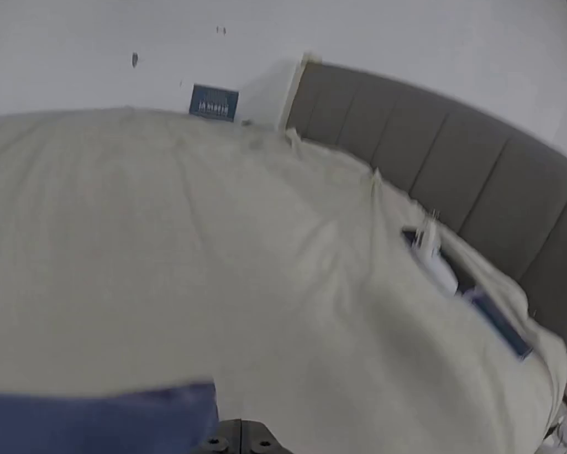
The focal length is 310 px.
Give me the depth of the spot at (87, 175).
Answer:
About 39.4 cm
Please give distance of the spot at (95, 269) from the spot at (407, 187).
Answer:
About 68.7 cm
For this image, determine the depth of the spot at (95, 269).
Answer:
About 24.5 cm
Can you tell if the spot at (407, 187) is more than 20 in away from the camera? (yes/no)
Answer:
Yes
